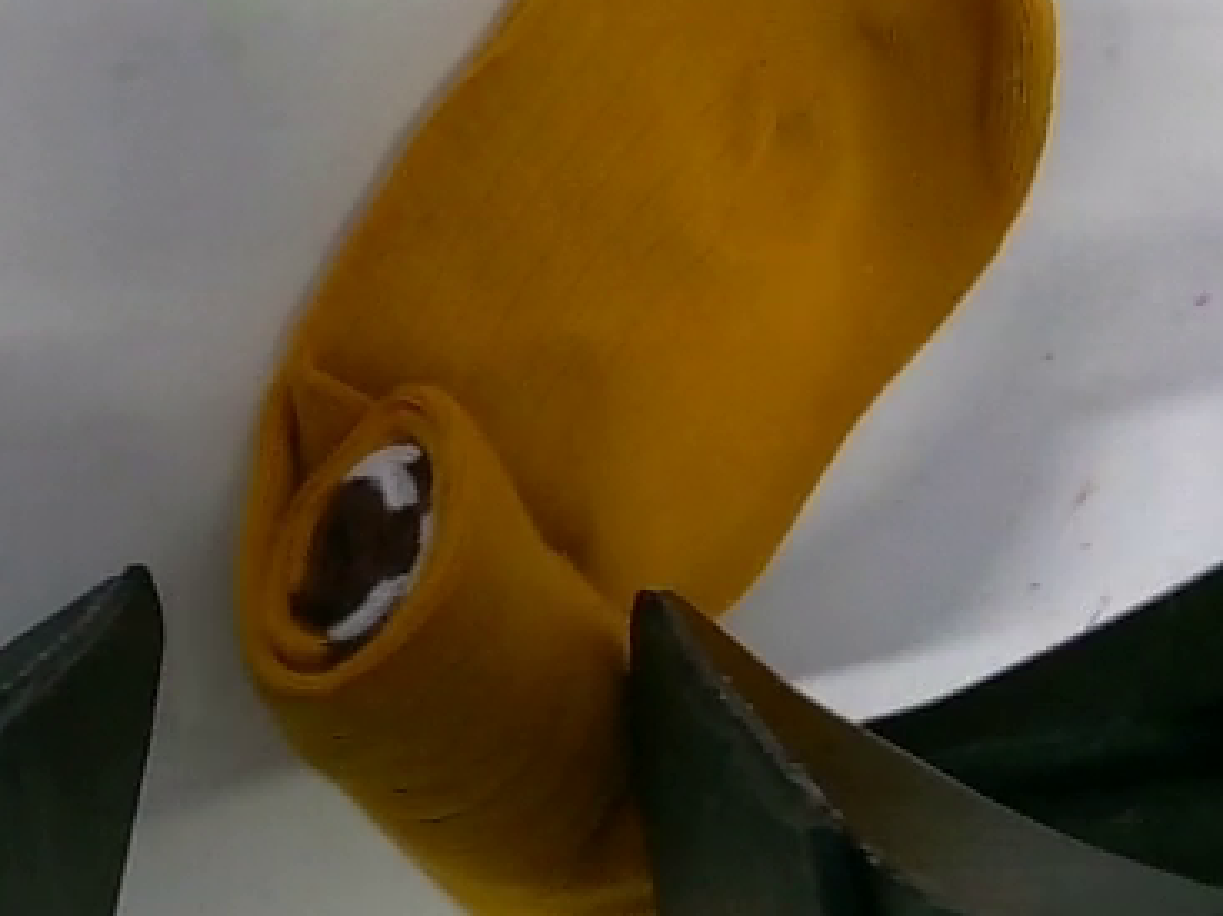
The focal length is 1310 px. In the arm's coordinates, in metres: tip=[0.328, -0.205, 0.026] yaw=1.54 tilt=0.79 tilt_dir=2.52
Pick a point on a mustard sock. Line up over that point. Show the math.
Mustard sock: pixel (731, 158)
Spot straight below the gripper: (389, 613)
Offset right in the picture ~ 0.054 m
Offset up in the picture ~ 0.051 m
Picture right, in the arm's axes = (cos(yaw), sin(yaw)) = (cos(1.54), sin(1.54)) = (0.031, 1.000)
Picture up, in the arm's axes = (-sin(yaw), cos(yaw)) = (-1.000, 0.031)
Move = offset right * picture right + offset up * picture up = 0.054 * (0.031, 1.000) + 0.051 * (-1.000, 0.031) = (-0.049, 0.056) m
New position = tip + move = (0.328, -0.205) + (-0.049, 0.056) = (0.279, -0.149) m
Length of the move = sqrt((-0.049)**2 + 0.056**2) = 0.074 m
Lined up already (within 0.02 m)? 0.074 >= 0.02, so no
